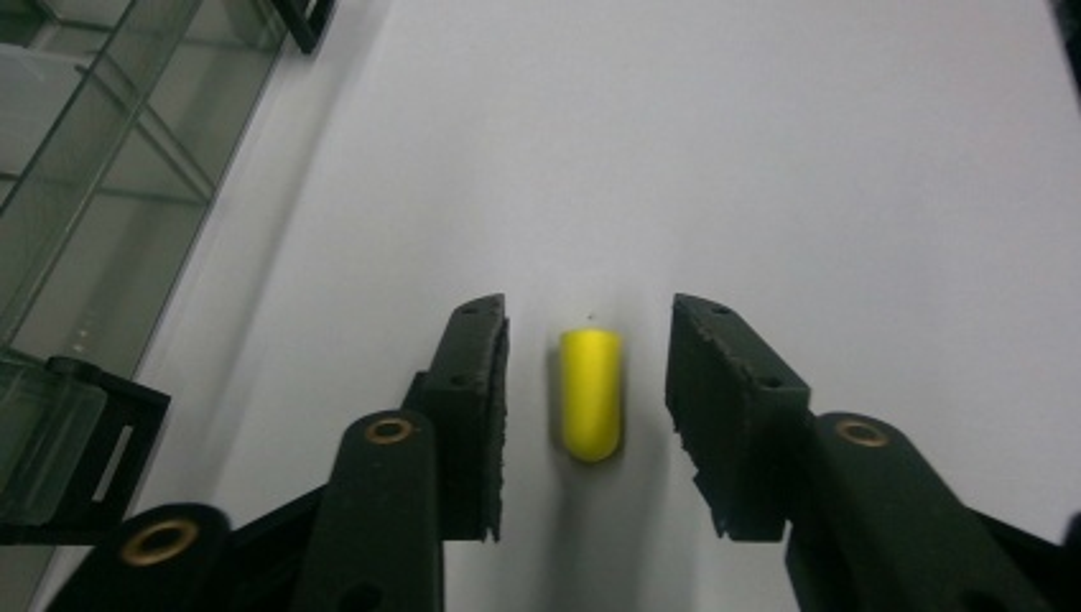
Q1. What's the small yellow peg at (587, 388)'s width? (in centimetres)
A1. 1.2

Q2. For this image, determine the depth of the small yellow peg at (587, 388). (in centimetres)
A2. 10.8

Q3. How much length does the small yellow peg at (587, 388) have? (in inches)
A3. 1.0

